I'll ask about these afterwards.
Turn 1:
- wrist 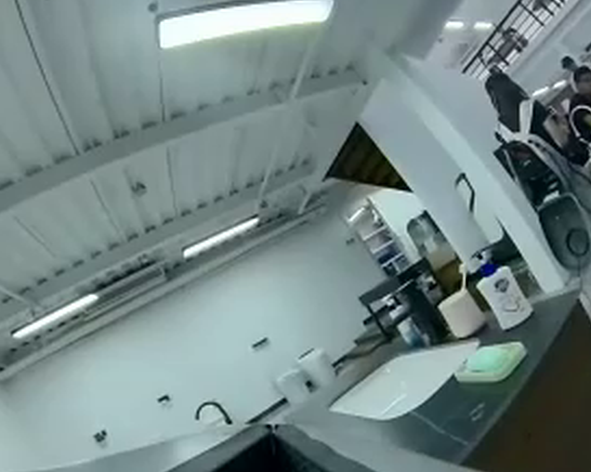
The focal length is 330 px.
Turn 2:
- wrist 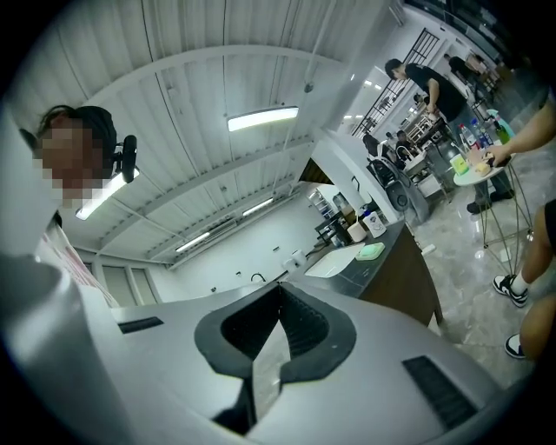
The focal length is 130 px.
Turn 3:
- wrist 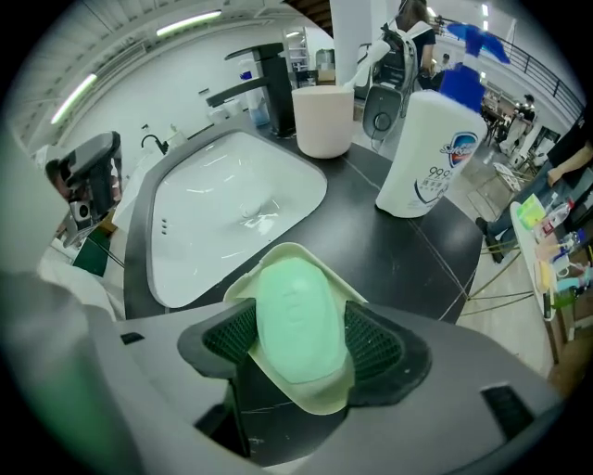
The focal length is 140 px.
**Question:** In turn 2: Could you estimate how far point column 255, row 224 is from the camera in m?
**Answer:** 4.88

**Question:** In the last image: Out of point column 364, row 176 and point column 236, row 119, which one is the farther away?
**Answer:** point column 236, row 119

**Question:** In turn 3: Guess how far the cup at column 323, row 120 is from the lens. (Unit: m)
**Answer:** 0.15

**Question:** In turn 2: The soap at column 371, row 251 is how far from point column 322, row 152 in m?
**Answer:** 3.69

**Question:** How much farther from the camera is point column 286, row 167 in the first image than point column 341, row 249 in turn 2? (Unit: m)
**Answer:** 3.73

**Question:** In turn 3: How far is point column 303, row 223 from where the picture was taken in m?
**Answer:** 0.15

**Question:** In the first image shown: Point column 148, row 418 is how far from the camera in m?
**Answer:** 3.78

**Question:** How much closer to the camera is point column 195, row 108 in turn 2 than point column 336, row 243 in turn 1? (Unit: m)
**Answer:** 4.33

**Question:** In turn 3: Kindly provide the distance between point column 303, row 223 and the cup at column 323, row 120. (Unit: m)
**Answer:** 0.13

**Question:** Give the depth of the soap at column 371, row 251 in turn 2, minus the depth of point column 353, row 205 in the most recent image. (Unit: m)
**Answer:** 0.30

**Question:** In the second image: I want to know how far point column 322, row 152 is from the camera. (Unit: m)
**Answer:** 3.43

